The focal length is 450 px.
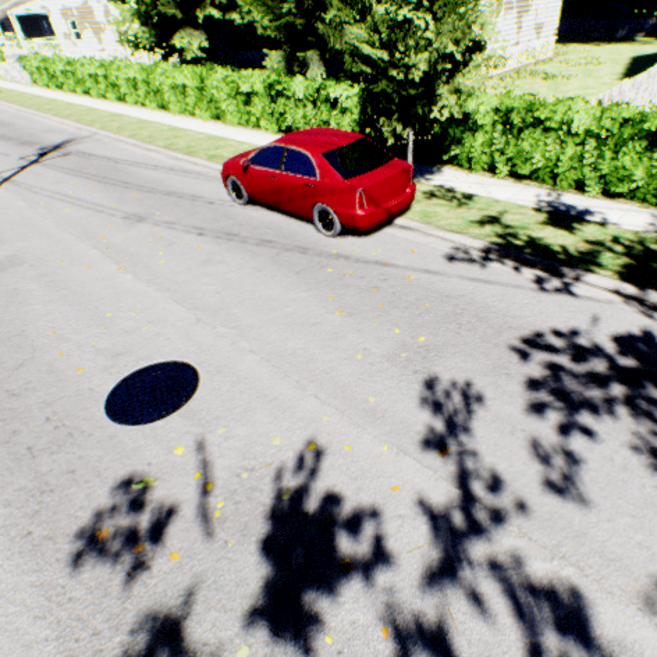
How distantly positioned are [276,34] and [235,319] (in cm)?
2018

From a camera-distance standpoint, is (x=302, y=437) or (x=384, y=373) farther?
(x=384, y=373)

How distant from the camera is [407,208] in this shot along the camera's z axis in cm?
891

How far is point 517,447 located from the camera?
453 cm

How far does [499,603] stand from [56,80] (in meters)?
35.3

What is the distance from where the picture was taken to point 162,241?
9586 millimetres

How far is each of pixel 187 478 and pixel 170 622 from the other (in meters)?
1.34

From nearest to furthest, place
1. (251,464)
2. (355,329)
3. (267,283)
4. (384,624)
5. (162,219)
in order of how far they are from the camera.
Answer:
(384,624) < (251,464) < (355,329) < (267,283) < (162,219)

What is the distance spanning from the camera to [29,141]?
18426mm

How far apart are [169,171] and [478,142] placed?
891cm

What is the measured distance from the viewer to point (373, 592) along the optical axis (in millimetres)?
3669

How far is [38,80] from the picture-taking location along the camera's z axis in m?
31.3

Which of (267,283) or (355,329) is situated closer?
(355,329)

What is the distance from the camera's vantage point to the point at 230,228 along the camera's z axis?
9767mm

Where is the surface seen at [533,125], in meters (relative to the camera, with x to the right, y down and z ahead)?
(4.89, -4.82, 9.95)

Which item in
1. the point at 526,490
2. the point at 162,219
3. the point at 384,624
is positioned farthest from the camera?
the point at 162,219

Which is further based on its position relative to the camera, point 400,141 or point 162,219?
point 400,141

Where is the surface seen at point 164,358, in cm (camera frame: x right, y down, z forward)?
(-222, 40, 645)

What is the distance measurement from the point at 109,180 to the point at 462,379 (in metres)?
12.3

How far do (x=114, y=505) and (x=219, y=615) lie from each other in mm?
1650

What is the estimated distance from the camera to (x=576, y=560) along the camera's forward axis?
3597 millimetres

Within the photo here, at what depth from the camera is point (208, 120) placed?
60.4 ft

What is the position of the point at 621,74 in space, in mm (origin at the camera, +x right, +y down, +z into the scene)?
(14293, -12390, 19906)
